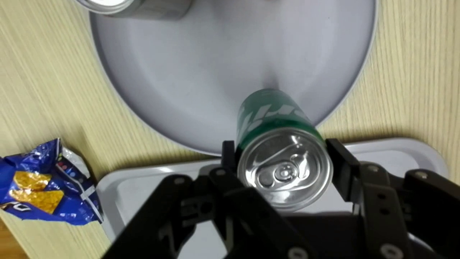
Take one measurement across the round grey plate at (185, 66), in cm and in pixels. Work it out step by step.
Real span ≈ 24.9 cm
Edges: (108, 77), (356, 77)
Apparent span = 356 - 108 = 248 px
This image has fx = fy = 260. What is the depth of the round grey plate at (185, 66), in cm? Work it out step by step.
Depth = focal length × real span / apparent span = 260 × 24.9 / 248 = 26.1 cm
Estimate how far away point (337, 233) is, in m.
0.085
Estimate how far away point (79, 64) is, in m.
0.286
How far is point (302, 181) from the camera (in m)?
0.149
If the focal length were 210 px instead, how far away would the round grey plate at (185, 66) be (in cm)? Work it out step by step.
Depth = focal length × real span / apparent span = 210 × 24.9 / 248 = 21.1 cm
